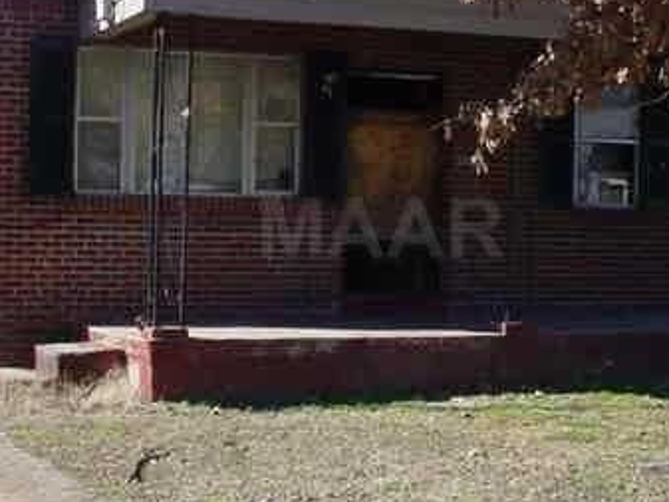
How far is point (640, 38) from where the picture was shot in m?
8.85

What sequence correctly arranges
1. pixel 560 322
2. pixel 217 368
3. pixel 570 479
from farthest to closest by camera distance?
pixel 560 322
pixel 217 368
pixel 570 479

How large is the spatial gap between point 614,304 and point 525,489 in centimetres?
678

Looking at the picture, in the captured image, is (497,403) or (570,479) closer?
(570,479)

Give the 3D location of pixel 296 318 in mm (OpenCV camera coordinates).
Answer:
(-331, 593, 14080)

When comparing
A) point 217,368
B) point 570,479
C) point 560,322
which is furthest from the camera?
point 560,322

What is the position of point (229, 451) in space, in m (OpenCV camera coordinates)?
(-0.66, 1.26, 10.14)

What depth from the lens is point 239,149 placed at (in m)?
14.4

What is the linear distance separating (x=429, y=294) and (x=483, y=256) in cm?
62

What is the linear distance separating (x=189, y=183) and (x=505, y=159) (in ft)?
10.1

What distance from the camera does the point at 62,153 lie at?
538 inches

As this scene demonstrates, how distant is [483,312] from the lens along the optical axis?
14806mm

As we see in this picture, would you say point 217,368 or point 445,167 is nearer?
point 217,368

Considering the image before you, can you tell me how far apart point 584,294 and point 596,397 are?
115 inches

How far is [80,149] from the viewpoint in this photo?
1406cm

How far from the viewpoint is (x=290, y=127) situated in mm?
14486

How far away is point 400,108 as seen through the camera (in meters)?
14.9

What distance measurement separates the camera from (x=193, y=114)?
46.9 feet

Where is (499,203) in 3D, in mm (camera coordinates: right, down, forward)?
(1559, -451, 15098)

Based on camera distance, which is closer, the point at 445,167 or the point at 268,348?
the point at 268,348

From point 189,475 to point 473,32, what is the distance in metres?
5.38

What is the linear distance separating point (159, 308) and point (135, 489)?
4549 millimetres

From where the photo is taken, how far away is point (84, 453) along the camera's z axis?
10210 mm
